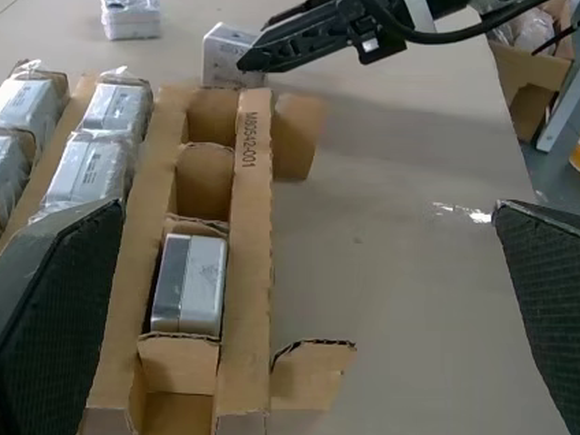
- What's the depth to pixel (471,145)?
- ~0.331 meters
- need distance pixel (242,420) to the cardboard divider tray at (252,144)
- ~0.122 meters
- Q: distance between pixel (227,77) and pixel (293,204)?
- ~0.107 meters
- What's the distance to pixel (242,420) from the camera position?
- ~0.192 meters
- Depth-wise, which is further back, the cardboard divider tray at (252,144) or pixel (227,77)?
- Pixel (227,77)
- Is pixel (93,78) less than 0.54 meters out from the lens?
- Yep
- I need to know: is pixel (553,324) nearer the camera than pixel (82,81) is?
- Yep
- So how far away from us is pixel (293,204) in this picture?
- ~0.275 meters
